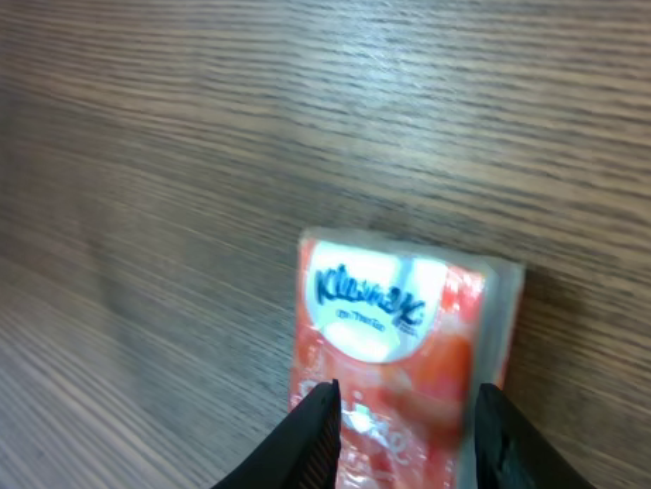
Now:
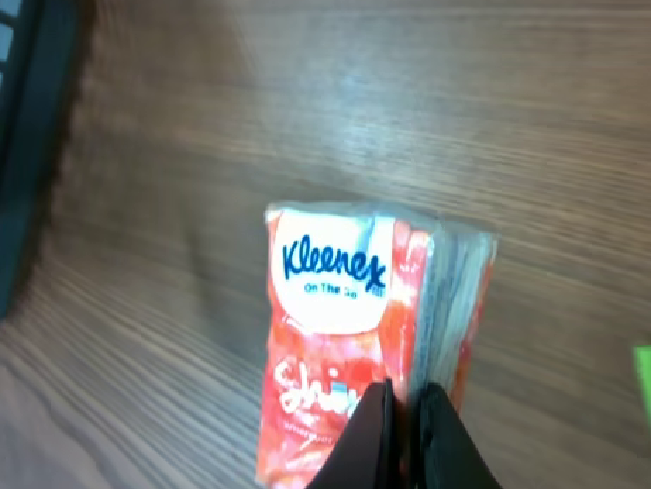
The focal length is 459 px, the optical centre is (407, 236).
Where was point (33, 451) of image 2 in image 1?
out of view
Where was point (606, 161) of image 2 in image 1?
out of view
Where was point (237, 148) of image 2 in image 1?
[137, 103]
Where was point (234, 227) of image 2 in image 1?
[148, 236]
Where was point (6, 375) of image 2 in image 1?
out of view
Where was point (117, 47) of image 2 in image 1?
out of view
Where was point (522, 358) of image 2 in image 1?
out of view
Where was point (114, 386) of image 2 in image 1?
[37, 447]
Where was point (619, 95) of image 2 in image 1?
out of view
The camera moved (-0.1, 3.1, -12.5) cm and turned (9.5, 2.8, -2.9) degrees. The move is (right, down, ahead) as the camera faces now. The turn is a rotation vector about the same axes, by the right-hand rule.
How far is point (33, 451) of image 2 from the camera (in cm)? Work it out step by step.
In image 1: out of view, so can't triangulate
Depth by eye: about 37.9 cm
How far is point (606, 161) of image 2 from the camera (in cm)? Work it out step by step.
In image 1: out of view, so can't triangulate
Depth by eye: about 21.1 cm
